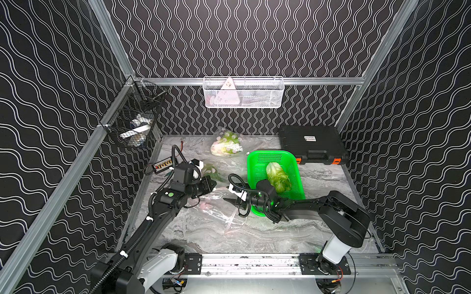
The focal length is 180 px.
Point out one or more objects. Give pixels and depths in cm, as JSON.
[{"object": "pink triangle card", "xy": [228, 94], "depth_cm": 88.1}, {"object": "white items in black basket", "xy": [140, 126], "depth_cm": 76.5}, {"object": "black tool case", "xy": [309, 144], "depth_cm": 110.4}]
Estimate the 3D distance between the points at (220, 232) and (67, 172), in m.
0.61
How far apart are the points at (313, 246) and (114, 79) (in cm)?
116.8
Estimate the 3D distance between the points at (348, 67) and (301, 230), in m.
0.83
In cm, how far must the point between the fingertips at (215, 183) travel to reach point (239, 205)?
14.2
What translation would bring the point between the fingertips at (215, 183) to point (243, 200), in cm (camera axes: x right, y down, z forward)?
11.9, 5.9, -6.1
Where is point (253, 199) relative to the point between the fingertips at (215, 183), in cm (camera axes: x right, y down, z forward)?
15.6, 5.5, -6.0
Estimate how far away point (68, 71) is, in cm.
59.1
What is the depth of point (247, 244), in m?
0.81
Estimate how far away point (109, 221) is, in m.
0.79
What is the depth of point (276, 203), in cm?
70.4
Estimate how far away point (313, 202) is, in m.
0.55
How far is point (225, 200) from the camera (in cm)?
79.2
